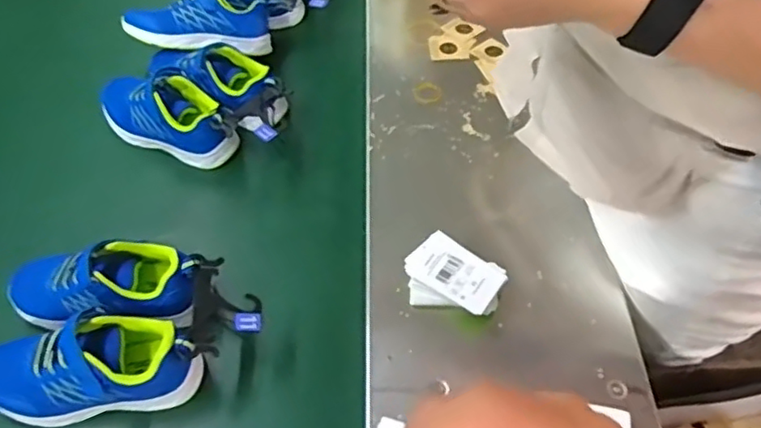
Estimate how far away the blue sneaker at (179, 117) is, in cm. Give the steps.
Opposite edges: (100, 93), (240, 143)
True span across the view ≈ 17.9 cm
Span in pixels = sqrt((240 - 100)^2 + (143 - 93)^2) = 149 px
Focal length ≈ 630 px
Depth = focal length * true span / span in pixels = 630 * 17.9 / 149 = 75.7 cm
